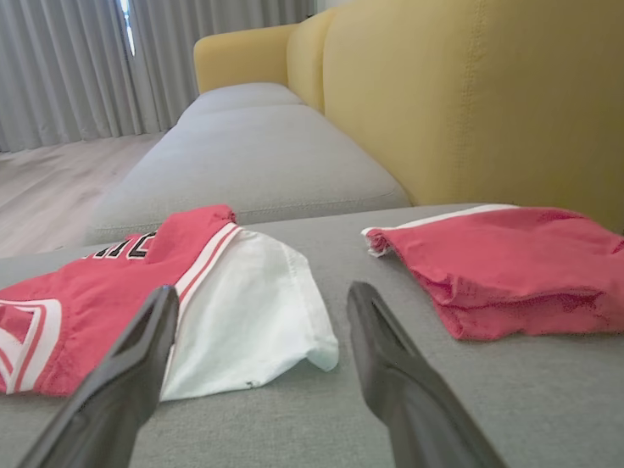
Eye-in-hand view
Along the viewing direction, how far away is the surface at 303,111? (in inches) The surface at 303,111 sits about 56.4 in away.
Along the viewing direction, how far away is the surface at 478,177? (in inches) The surface at 478,177 sits about 25.7 in away.
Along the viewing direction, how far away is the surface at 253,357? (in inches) The surface at 253,357 sits about 10.1 in away.
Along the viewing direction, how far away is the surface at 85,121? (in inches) The surface at 85,121 sits about 136.5 in away.
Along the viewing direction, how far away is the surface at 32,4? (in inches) The surface at 32,4 sits about 121.8 in away.
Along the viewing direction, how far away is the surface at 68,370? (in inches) The surface at 68,370 sits about 9.1 in away.
